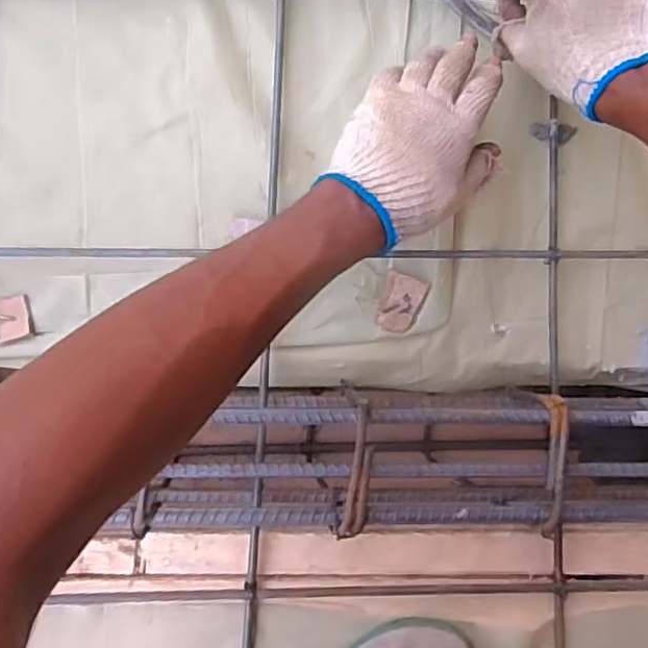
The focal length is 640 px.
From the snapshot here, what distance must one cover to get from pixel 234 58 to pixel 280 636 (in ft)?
1.519

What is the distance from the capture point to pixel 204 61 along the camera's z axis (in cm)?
53.3

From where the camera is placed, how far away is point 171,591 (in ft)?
1.743

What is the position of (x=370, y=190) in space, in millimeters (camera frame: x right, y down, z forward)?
(31, -87, 396)

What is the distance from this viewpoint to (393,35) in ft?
1.707

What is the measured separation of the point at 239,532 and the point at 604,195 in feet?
1.335

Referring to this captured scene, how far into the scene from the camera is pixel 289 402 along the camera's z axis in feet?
1.774

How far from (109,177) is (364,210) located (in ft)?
0.843

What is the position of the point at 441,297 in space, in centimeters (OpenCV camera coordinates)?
(10.1, -2.5, 52.7)

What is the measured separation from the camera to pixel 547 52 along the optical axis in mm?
404

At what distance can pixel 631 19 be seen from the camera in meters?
0.378

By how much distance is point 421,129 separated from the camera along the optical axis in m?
0.414

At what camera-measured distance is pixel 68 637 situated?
53.2 centimetres

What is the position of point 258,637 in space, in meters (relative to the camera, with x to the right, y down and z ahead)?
(-0.044, 0.234, 0.524)

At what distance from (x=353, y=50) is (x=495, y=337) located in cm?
27.2

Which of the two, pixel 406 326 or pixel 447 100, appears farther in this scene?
pixel 406 326

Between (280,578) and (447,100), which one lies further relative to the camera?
(280,578)

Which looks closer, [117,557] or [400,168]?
[400,168]

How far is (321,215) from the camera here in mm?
380

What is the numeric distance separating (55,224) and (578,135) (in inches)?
17.36

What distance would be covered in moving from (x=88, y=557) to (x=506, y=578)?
0.323 m
